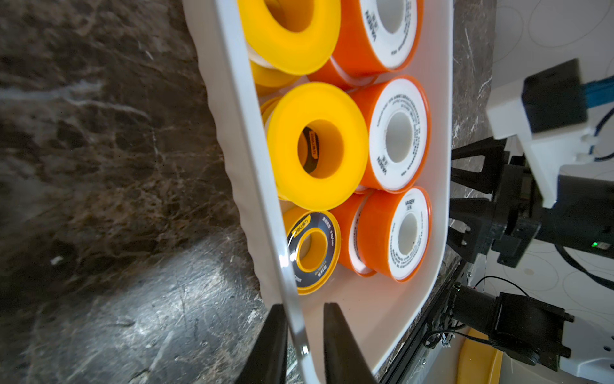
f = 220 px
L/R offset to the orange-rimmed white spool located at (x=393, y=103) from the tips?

right 5.6 centimetres

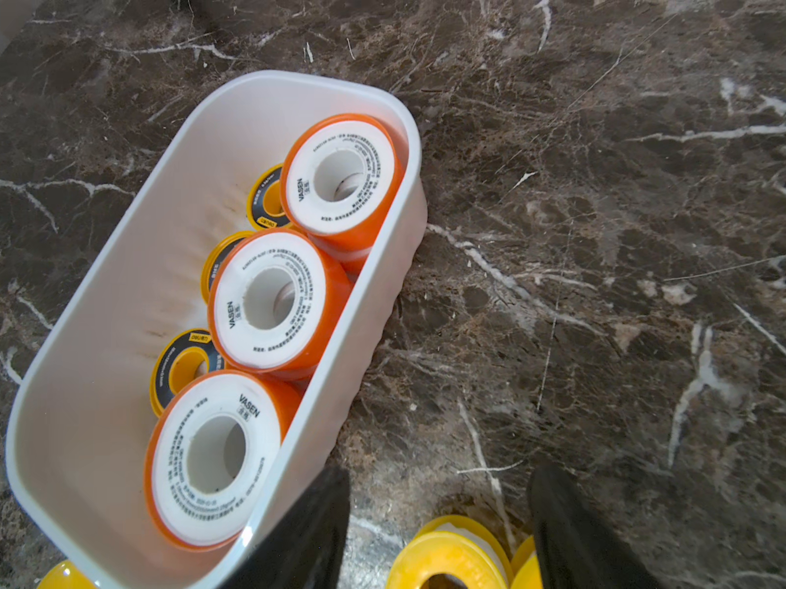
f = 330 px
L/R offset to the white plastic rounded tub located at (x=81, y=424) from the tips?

left 20.2 centimetres

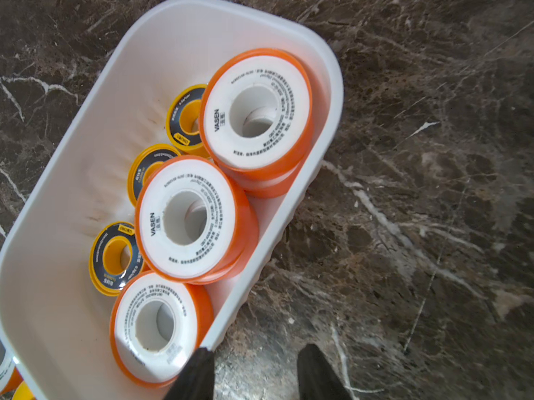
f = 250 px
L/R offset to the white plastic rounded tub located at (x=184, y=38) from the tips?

left 5.4 centimetres

